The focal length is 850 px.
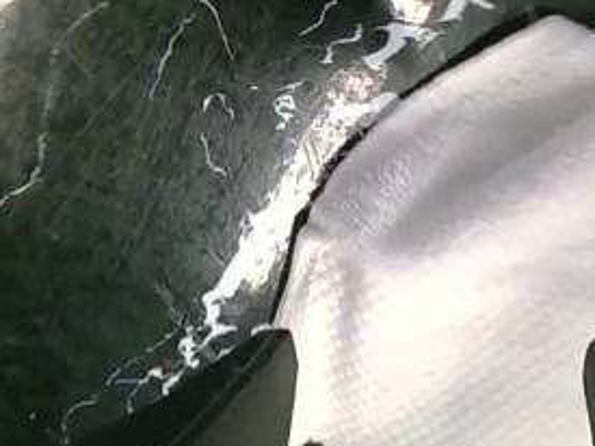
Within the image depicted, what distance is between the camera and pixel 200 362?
0.857ft

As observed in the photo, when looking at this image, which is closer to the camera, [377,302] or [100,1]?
[100,1]

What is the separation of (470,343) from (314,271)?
0.049 metres

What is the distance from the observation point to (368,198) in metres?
0.230

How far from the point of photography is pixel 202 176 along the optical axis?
0.233 meters

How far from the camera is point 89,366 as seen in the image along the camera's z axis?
259 millimetres

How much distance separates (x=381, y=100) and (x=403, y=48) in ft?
0.050

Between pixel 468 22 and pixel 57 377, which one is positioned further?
pixel 57 377

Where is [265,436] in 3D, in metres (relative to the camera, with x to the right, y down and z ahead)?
(-0.004, 0.032, 0.127)

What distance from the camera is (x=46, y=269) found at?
9.59 inches

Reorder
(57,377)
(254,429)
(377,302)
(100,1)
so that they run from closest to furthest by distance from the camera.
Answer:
(254,429) < (100,1) < (377,302) < (57,377)

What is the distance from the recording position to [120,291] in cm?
24.8

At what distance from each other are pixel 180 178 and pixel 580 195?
4.24 inches

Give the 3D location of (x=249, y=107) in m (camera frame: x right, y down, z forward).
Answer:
(-0.011, -0.030, 0.225)

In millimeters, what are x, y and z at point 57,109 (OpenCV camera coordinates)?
(-58, -28, 223)

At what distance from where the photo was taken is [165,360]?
0.260 meters

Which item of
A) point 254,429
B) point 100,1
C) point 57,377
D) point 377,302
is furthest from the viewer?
point 57,377

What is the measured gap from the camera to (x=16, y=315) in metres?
0.249

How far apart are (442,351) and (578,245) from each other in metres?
0.050

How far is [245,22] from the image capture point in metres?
0.215

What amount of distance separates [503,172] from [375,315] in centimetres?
5.4

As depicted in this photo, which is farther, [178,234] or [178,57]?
[178,234]

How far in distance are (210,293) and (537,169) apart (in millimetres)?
99
